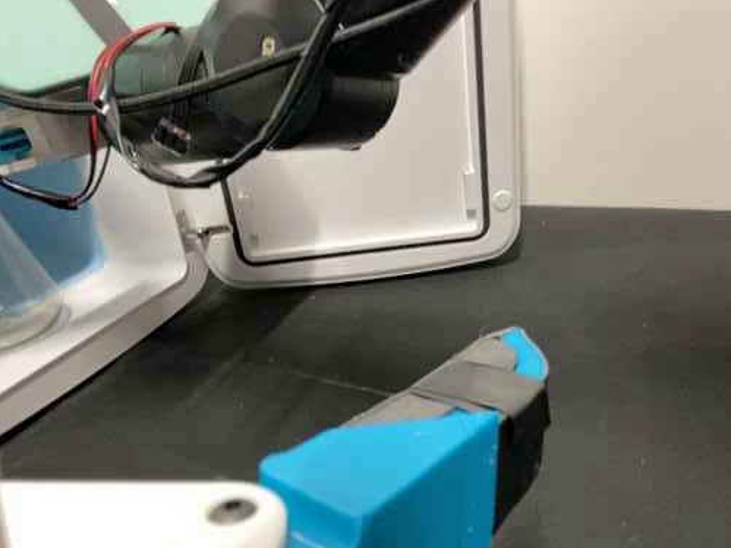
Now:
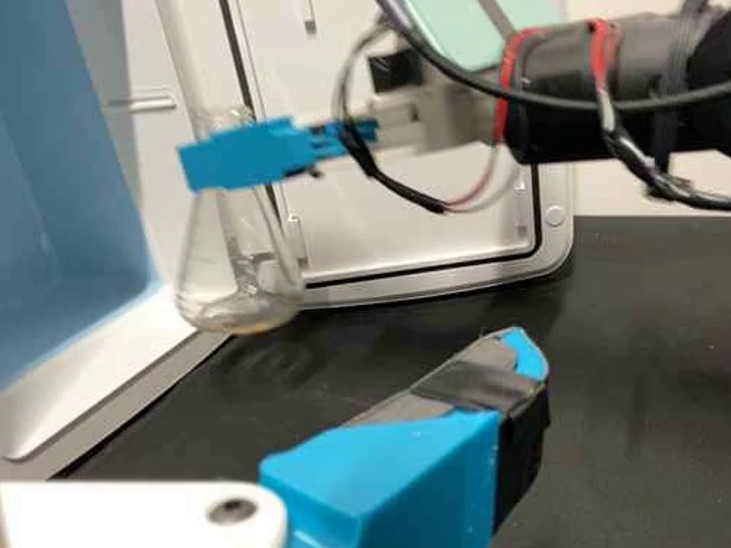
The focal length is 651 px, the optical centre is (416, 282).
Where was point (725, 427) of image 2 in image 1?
[652, 394]
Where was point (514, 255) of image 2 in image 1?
[463, 238]
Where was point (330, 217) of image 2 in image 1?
[283, 195]
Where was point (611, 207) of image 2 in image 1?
[555, 196]
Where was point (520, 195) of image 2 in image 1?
[469, 179]
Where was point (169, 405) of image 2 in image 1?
[114, 376]
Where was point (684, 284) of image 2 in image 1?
[623, 268]
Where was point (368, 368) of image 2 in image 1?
[317, 342]
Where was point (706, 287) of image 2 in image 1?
[644, 271]
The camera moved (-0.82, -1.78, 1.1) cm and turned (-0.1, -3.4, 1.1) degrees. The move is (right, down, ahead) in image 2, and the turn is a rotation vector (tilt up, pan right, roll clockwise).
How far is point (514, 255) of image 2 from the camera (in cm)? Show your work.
Match in image 1: (463, 238)
Lens distortion: small
With the camera's turn undone = (463, 238) rotated by (0.1, 3.4, -1.1) degrees = (501, 235)
Disparity in y = 235 - 255 = -20 px
Pixels from centre = 235 - 282 = -47 px
Depth = (focal length * move down - pixels from centre * move ahead) / disparity = (651 * (-1.78) - (-47) * 1.1) / (-20) = (-1158.78 - (-51.7)) / (-20) = -1107.08 / (-20) = 55.4 cm
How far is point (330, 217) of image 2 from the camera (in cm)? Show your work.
Match in image 1: (283, 195)
Lens distortion: small
With the camera's turn undone = (283, 195) rotated by (0.1, 3.4, -1.1) degrees = (321, 197)
Disparity in y = 197 - 217 = -20 px
Pixels from centre = 197 - 282 = -85 px
Depth = (focal length * move down - pixels from centre * move ahead) / disparity = (651 * (-1.78) - (-85) * 1.1) / (-20) = (-1158.78 - (-93.5)) / (-20) = -1065.28 / (-20) = 53.3 cm
